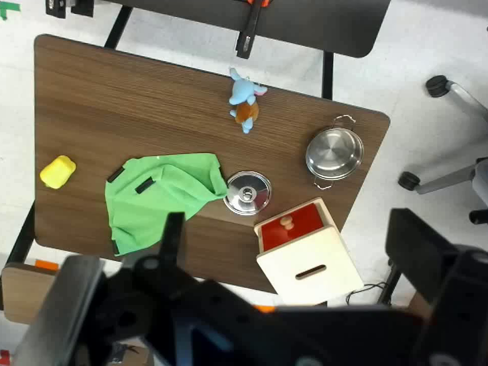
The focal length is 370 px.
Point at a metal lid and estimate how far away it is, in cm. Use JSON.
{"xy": [247, 197], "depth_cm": 71.0}
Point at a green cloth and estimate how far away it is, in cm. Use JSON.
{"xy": [188, 186], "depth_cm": 68.1}
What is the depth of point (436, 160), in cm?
136.0
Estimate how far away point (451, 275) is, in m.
0.104
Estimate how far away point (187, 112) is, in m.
0.646
